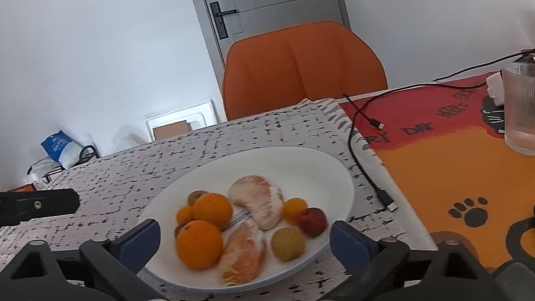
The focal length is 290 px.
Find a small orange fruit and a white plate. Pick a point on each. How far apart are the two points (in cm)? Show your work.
Small orange fruit: at (199, 245), depth ≈ 22.3 cm
White plate: at (309, 174), depth ≈ 29.0 cm
Offset across the image ≈ 11.5 cm
Depth offset = 29.0 - 22.3 = 6.7 cm
Total distance = sqrt(offset across the image^2 + depth offset^2) = sqrt(11.5^2 + 6.7^2) = 13.3 cm
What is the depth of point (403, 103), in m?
0.47
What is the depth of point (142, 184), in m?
0.43
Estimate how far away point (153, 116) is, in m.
1.86
